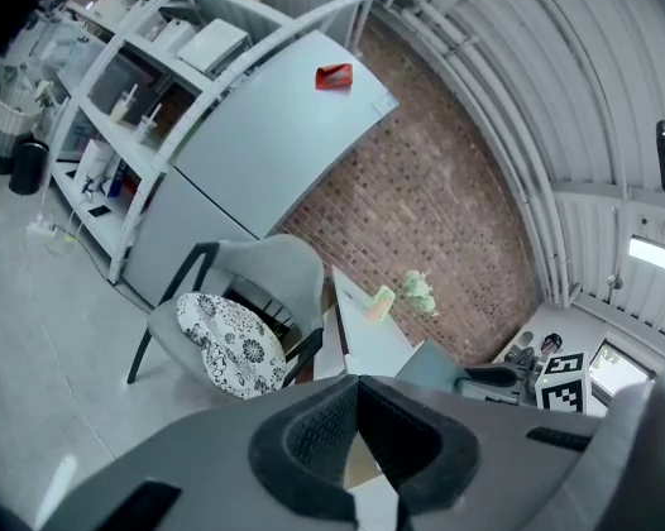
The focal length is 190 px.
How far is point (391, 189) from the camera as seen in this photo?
1390 mm

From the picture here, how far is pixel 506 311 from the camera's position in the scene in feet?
6.263

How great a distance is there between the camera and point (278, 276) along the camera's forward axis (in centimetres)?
82.1

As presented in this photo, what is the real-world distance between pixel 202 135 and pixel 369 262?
1.317m

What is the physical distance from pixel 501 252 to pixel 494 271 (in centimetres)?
22.8

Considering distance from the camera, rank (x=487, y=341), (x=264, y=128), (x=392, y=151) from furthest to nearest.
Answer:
(x=487, y=341)
(x=392, y=151)
(x=264, y=128)

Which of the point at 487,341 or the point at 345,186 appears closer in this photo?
the point at 345,186

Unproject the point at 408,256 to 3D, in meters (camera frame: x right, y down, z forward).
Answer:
(0.649, -0.088, 1.549)

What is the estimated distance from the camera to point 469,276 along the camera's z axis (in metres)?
1.685

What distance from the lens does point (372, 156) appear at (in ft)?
4.301

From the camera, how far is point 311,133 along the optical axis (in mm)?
695

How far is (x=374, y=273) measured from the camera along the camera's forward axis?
155.7 centimetres

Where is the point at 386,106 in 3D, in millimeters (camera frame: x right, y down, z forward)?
(210, -692, 683)

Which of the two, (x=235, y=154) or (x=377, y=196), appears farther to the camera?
(x=377, y=196)

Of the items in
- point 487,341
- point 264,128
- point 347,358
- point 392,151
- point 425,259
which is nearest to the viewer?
point 347,358

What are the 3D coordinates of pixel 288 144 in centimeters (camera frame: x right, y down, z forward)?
(-17.9, -47.8, 69.9)

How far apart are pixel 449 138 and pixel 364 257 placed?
128.1 centimetres

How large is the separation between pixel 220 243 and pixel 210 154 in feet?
1.256

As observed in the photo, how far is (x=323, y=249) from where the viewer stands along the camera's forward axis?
145.7 cm

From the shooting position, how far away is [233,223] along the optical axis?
2.487 ft

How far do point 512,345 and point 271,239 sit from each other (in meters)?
3.234

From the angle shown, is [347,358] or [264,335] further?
[264,335]

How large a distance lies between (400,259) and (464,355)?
5.787 feet
